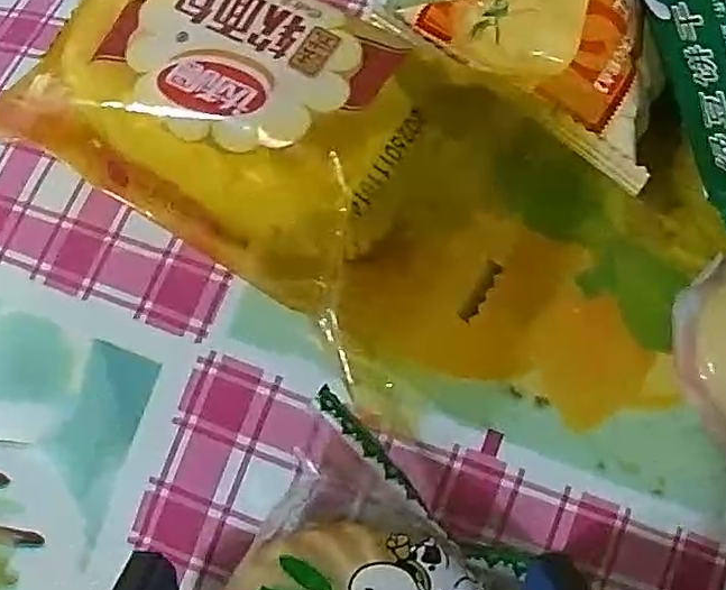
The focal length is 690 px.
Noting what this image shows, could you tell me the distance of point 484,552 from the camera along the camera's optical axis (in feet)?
0.406

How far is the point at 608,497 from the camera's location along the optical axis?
0.422 feet

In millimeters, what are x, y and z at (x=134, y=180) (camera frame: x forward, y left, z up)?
(119, 41, 22)

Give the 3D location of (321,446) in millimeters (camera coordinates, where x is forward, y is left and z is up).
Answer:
(130, 8, -29)

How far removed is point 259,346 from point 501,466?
53 mm

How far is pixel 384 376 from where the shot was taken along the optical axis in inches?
5.32

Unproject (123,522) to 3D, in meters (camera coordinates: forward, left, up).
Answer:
(0.124, 0.047, -0.044)

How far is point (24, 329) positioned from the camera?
5.32 inches

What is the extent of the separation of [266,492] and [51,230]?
75 mm

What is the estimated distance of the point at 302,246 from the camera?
11.3cm

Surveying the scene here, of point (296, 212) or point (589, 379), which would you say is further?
point (589, 379)

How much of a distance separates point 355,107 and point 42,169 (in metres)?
0.084

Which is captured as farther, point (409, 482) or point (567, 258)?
point (567, 258)

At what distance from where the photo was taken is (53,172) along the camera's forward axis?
14.6 cm

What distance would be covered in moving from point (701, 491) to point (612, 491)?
2.2cm

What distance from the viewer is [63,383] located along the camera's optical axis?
13.2 centimetres

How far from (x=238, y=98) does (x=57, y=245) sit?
0.203 ft

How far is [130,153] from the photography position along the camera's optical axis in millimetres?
115

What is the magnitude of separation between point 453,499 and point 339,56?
0.083 meters

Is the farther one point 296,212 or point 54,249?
point 54,249

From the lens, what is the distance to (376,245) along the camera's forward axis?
143 mm
